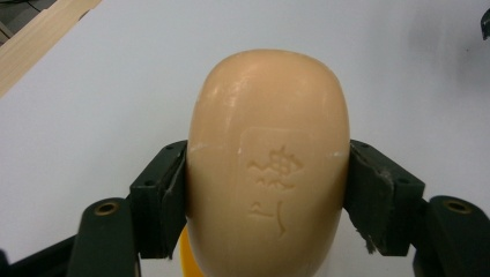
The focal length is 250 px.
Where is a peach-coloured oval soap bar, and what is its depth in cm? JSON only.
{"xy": [267, 147], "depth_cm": 7.2}
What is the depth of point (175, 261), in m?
0.174
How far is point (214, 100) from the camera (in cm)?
7.5
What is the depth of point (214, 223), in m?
0.078
